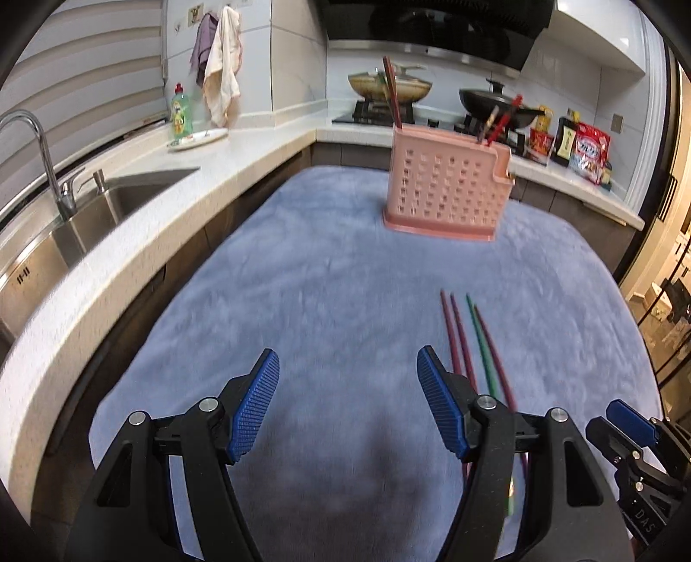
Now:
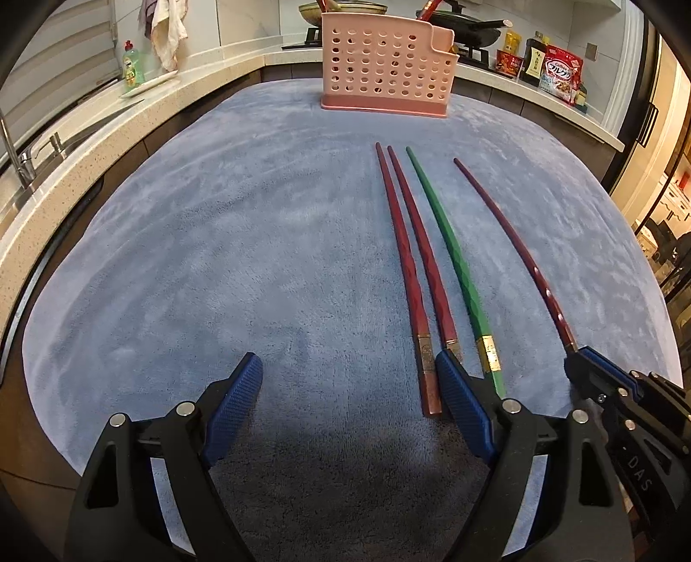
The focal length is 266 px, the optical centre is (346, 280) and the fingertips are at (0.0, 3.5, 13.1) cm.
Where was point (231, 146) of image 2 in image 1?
[307, 273]
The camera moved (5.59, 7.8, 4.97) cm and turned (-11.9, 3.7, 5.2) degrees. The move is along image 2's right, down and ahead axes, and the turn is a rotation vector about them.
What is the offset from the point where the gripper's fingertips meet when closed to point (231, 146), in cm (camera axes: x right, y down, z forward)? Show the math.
Match in image 1: (307, 273)
Lens distortion: too large to triangulate
Estimated depth ≈ 23.8 cm
Right of the camera ≈ -12.2 cm
Down from the camera ≈ -14.3 cm
Offset = (right, down, depth) - fingertips = (-12.2, -14.3, 23.8) - (0.0, 3.5, 13.1) = (-12.2, -17.8, 10.7) cm
Between the fingers? no
